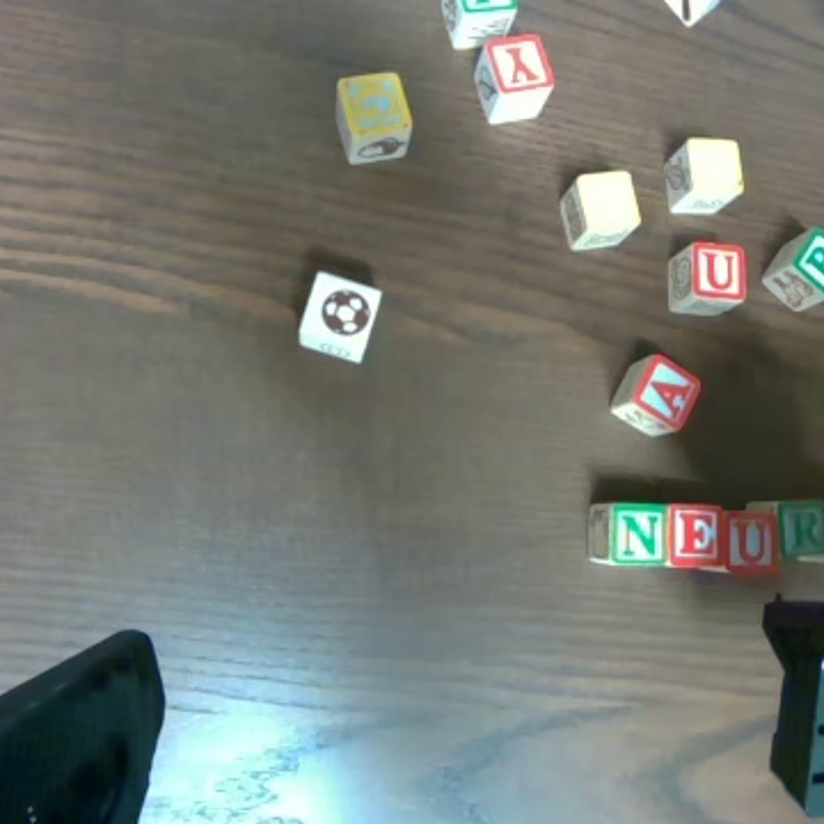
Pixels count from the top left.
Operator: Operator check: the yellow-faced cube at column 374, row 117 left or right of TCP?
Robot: left
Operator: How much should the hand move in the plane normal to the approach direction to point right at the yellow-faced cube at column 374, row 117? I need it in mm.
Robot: left 63 millimetres, up 43 millimetres
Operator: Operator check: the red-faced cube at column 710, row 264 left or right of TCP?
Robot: right
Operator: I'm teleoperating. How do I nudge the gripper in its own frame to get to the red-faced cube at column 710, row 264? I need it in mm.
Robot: right 108 millimetres, down 29 millimetres, forward 314 millimetres
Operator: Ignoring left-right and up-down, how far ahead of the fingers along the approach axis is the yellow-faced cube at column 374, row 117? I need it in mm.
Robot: 311 millimetres
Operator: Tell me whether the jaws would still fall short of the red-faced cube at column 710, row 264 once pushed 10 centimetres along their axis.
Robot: yes
